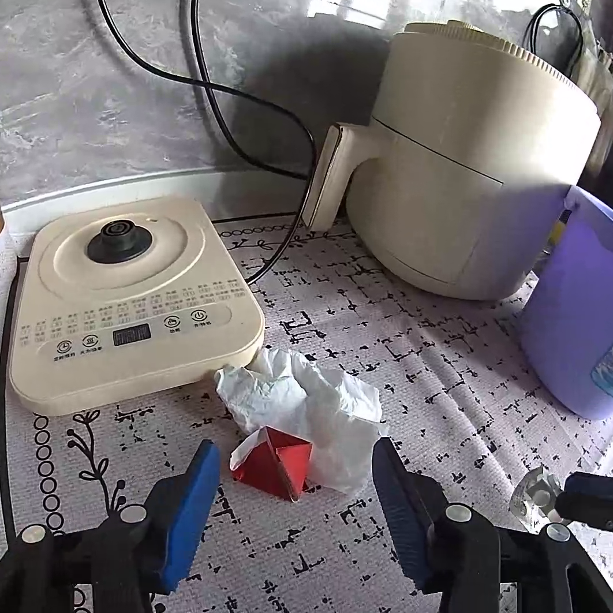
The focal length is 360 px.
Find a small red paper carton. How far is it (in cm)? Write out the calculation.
Position in the image: (273, 460)
Opposite edges: (237, 448), (306, 473)
Span in pixels = sqrt((306 - 237)^2 + (473 - 448)^2) = 73 px
Real span: about 3.7 cm
Depth = focal length * real span / span in pixels = 360 * 3.7 / 73 = 18.2 cm
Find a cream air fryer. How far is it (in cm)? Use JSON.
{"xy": [472, 150], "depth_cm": 21.5}
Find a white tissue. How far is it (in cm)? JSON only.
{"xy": [328, 407], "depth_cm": 20.4}
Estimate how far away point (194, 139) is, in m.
0.305
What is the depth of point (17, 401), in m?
0.181
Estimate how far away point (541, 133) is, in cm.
18.8
